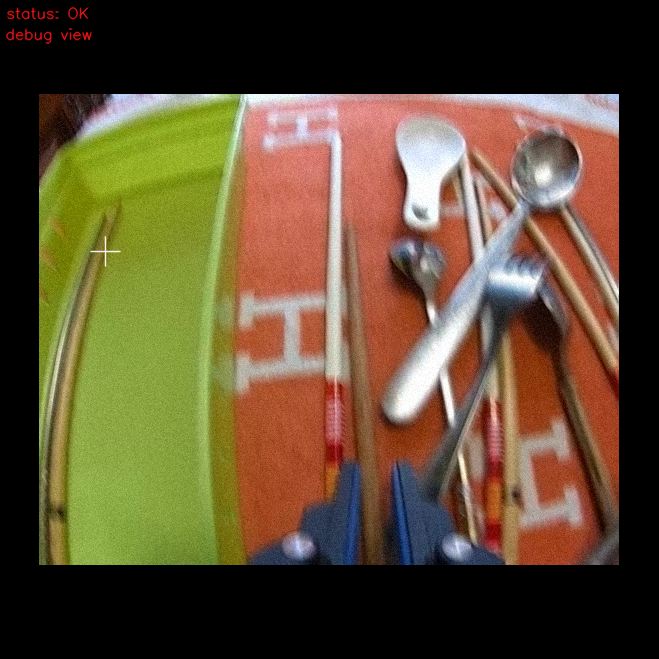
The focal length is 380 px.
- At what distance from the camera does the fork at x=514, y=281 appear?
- 14.4 cm
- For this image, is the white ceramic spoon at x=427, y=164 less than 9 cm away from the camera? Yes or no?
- no
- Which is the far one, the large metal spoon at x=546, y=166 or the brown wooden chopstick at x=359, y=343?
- the large metal spoon
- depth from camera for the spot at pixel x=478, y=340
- 14.8 cm
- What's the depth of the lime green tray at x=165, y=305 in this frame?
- 16.2 cm
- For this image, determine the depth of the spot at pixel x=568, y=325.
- 14.2 cm
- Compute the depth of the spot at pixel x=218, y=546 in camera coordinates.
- 8.2 cm
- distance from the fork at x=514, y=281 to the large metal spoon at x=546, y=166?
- 9.6 cm
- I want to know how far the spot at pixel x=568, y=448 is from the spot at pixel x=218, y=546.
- 13.3 cm
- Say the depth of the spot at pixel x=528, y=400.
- 13.6 cm
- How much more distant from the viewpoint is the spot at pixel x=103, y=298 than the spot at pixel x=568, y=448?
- 4.0 cm
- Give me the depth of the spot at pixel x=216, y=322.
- 11.6 cm
